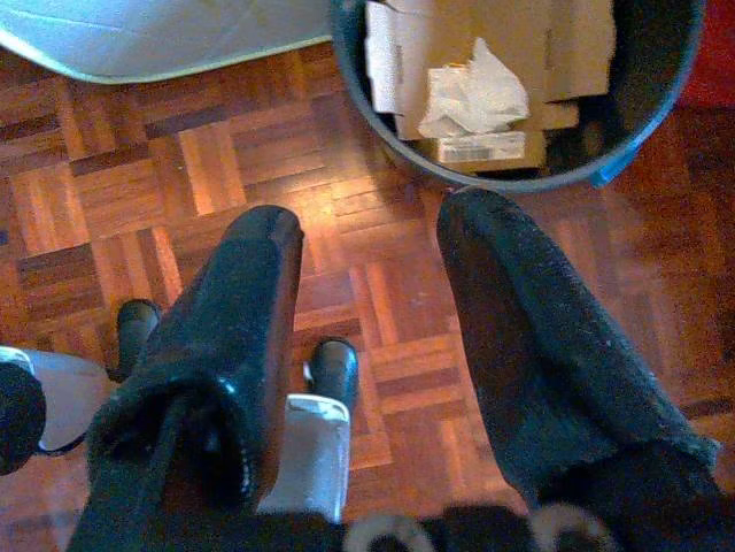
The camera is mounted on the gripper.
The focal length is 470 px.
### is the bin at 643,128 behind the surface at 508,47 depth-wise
No

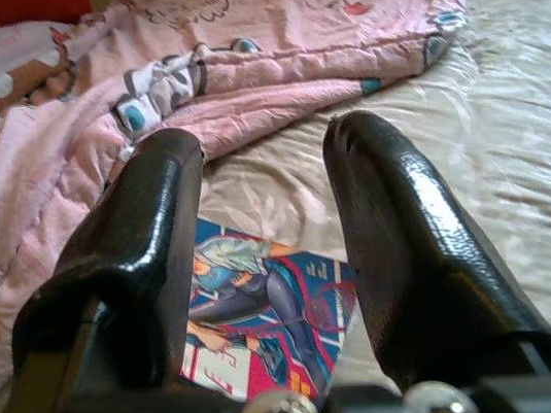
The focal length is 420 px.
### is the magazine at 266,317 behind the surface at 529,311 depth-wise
Yes

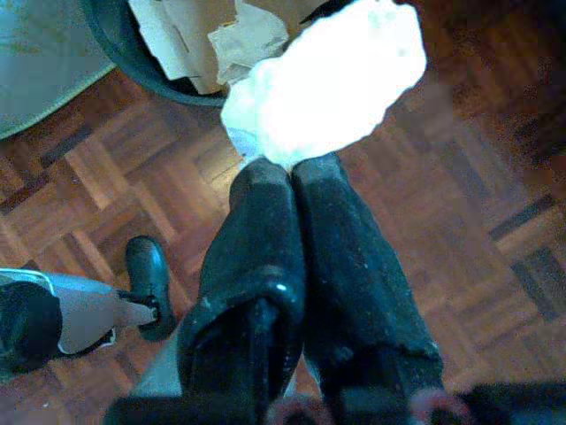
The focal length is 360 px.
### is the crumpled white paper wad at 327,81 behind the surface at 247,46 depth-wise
No

